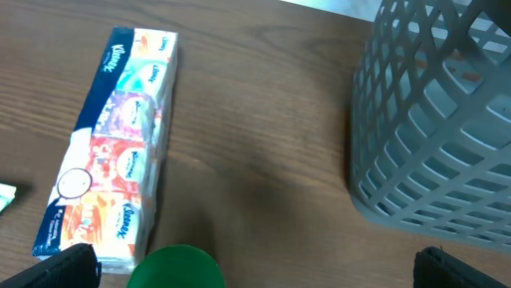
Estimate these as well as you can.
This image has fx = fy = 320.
Q: Compute the x-y correction (tool frame, no approach) needed to point the gripper at the green-labelled can. (in cm)
A: 5.2 cm to the left, 10.3 cm down
Q: How far is the green-labelled can beyond where the jaws currently end, along the gripper axis, in cm?
A: 7.9 cm
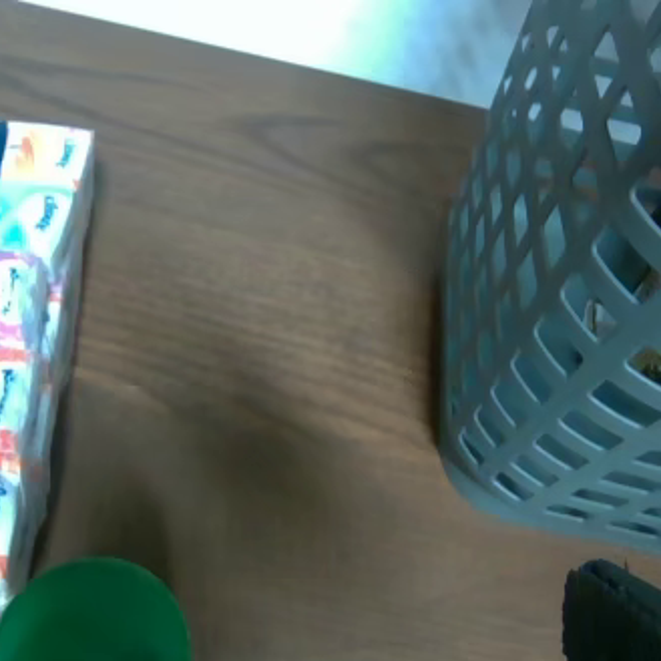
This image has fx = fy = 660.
Q: Compute the x-y correction (tool frame, no approach) needed to point the gripper at the green-labelled can. (in cm)
A: 5.1 cm to the left, 10.4 cm down
Q: How far is the green-labelled can beyond where the jaws currently end, along the gripper axis, in cm?
A: 7.7 cm
